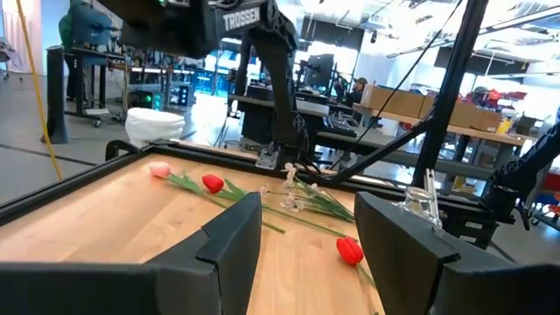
[INFO] the green flower stem at [359, 266] along-axis distance ahead of gripper (centimetres): 26.2
[INFO] end effector lateral offset to the green flower stem at [359, 266] (centimetres): 10.9 to the right
[INFO] Vertical gripper aim correction toward the green flower stem at [359, 266] (wrist cam): down
